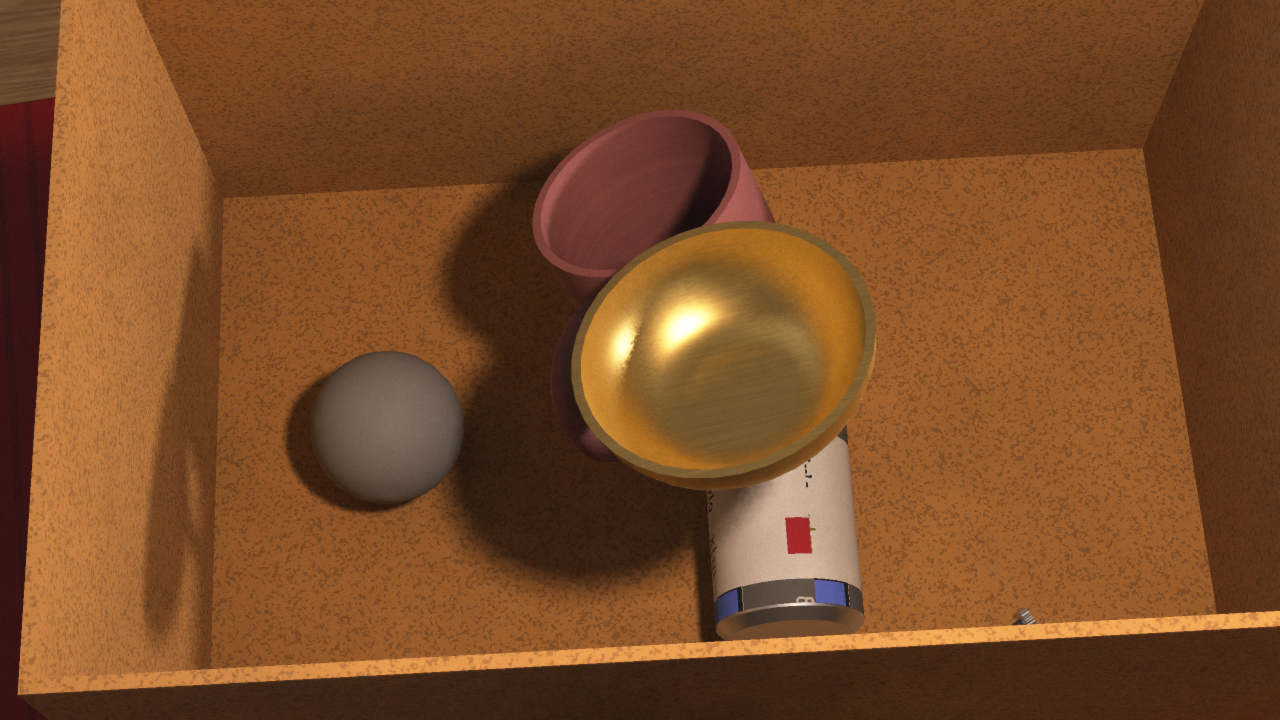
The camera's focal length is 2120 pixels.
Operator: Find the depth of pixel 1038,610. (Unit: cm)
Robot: approximately 78.4 centimeters
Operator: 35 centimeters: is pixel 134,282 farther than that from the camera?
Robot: yes
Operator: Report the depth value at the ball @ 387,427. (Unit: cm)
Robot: approximately 75.9 centimeters
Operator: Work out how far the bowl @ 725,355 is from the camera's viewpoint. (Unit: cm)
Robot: approximately 66.8 centimeters
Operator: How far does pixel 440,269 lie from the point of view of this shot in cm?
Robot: approximately 84.2 centimeters
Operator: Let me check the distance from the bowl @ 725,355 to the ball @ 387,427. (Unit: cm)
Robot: approximately 15.1 centimeters
